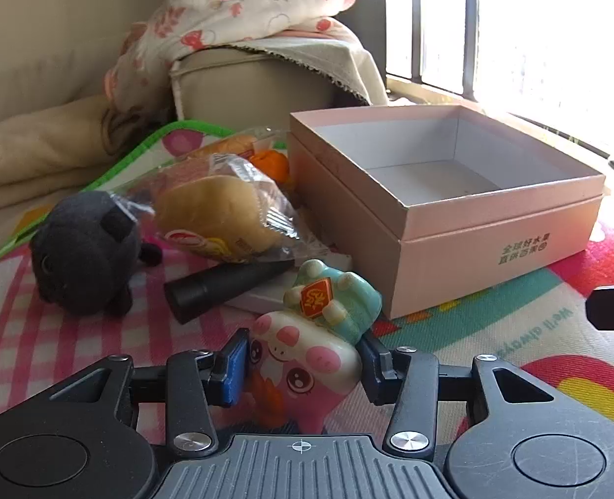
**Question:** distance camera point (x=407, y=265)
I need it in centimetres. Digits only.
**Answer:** 18

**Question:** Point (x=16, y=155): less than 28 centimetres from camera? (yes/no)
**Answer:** no

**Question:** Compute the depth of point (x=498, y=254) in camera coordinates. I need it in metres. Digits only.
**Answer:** 0.20

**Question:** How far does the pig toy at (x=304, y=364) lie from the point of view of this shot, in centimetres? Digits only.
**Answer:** 11

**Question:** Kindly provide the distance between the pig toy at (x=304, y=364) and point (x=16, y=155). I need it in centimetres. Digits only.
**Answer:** 63

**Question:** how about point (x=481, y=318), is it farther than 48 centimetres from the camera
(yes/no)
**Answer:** no

